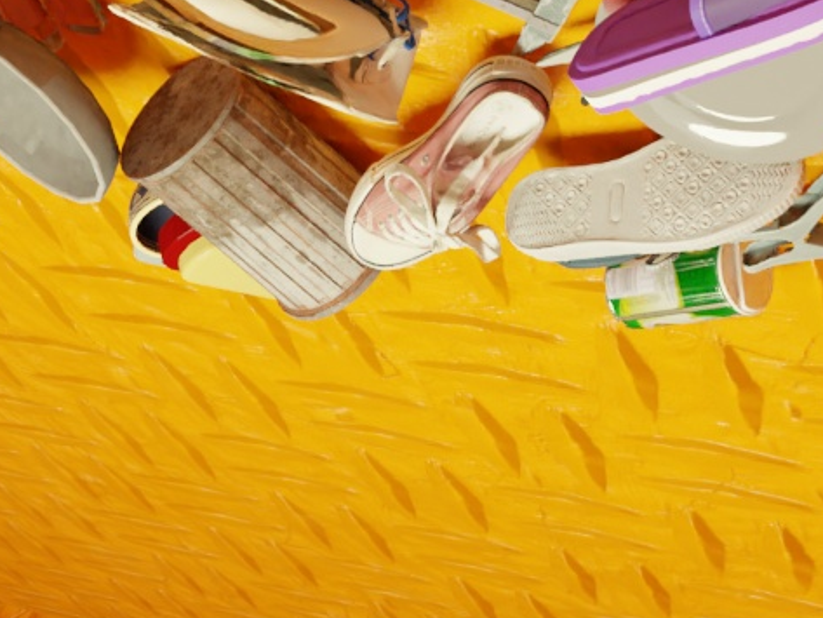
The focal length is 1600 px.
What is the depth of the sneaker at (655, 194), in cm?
114.9
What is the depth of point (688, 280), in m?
1.21
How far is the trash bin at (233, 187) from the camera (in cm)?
127.1
